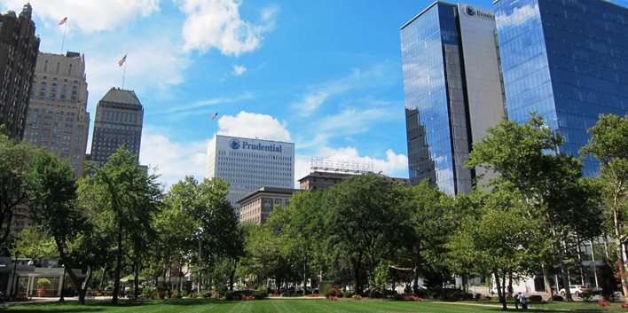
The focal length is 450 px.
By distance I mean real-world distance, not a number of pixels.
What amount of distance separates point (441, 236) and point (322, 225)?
50.5ft

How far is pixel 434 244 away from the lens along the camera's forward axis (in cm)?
5544

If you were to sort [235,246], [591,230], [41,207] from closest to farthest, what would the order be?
[41,207]
[591,230]
[235,246]

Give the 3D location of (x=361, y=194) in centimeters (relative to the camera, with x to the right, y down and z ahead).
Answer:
(585, 470, 5500)

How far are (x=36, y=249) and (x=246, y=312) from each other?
40.3 meters

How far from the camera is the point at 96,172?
138ft

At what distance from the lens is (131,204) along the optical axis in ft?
140

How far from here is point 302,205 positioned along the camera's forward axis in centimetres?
7244

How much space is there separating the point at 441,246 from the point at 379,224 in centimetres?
791

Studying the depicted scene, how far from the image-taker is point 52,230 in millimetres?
39406

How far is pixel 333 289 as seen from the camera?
54.1 meters

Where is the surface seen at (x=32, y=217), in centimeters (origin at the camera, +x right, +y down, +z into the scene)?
(-2553, 555, 4047)

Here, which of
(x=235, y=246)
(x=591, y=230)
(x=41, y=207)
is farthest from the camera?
(x=235, y=246)

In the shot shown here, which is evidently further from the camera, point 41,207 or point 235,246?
point 235,246

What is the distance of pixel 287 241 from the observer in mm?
76625

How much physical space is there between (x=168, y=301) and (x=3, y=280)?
26.5 metres

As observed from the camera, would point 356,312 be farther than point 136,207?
No

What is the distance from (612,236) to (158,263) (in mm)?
57121

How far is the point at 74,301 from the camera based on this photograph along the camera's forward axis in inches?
1780

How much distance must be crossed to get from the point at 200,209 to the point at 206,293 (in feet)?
46.8

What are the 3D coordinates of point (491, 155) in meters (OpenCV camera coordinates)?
(19.67, -0.10, 49.38)

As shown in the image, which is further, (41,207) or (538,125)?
(538,125)

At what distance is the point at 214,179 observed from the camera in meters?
67.8
